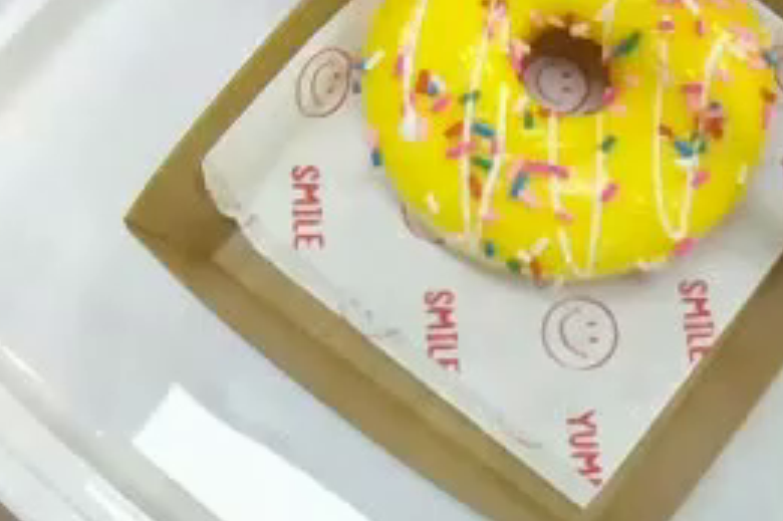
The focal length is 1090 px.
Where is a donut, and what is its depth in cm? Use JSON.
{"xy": [564, 67], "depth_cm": 24.7}
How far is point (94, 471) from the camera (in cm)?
22.3
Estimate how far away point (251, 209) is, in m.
0.241
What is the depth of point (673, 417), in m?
0.247
